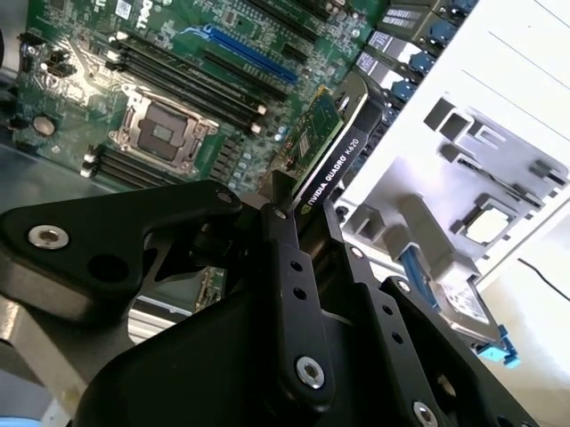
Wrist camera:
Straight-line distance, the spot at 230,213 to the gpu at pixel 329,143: 5 centimeters.
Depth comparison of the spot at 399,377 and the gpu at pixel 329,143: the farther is the gpu at pixel 329,143.
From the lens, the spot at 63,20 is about 32 centimeters away.
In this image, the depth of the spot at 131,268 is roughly 7 centimeters.
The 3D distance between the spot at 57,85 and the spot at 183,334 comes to 38 centimeters.
